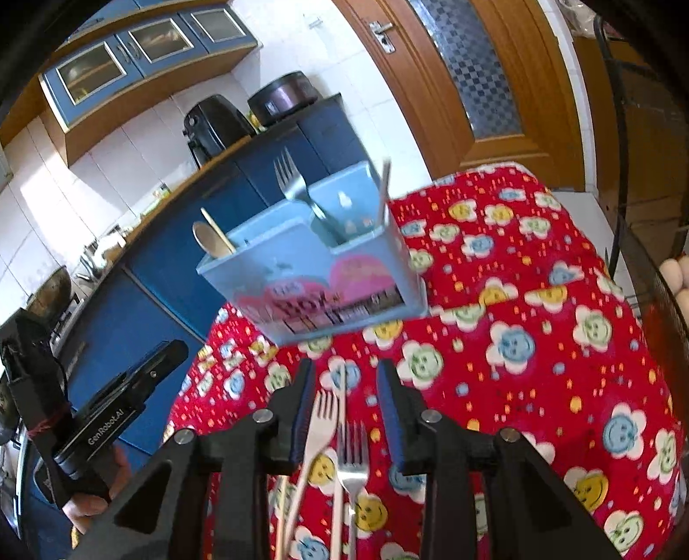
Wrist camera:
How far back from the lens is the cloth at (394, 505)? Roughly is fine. 13 cm.
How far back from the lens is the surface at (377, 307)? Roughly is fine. 24 cm.
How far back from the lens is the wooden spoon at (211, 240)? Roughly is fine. 26 cm.
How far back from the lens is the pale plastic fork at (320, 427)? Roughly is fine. 20 cm.
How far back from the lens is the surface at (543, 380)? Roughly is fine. 13 cm.
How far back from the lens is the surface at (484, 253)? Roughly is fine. 26 cm.
